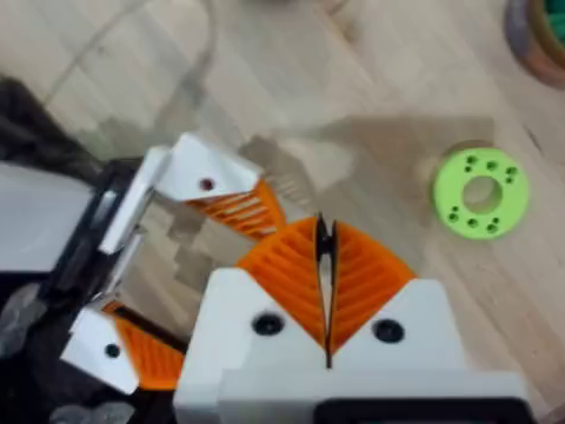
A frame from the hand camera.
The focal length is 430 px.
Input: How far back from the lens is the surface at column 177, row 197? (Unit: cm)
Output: It's 27.5 centimetres away.
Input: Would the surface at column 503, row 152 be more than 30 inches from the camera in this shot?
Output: no
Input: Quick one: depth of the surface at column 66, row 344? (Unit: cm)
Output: It's about 31.1 centimetres away.
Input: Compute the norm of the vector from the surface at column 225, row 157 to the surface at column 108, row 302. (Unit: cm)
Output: That's roughly 13.9 centimetres.
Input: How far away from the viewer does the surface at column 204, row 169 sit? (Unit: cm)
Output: About 26.8 centimetres.
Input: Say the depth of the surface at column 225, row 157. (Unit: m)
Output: 0.265 metres or so.
